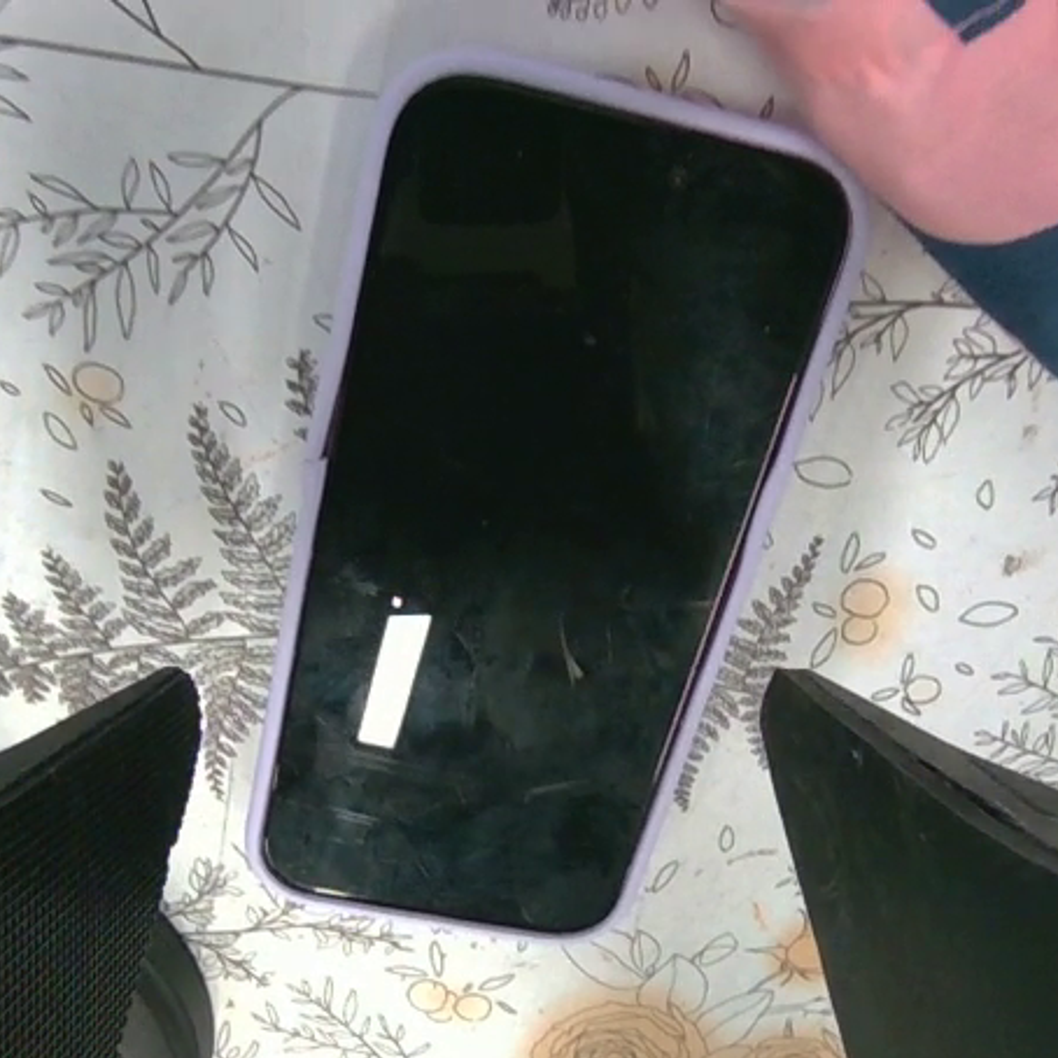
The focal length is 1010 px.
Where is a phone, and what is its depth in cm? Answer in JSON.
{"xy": [611, 231], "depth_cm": 14.8}
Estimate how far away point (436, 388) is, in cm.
15.6
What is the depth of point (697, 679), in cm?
17.8
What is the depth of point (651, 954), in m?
0.218
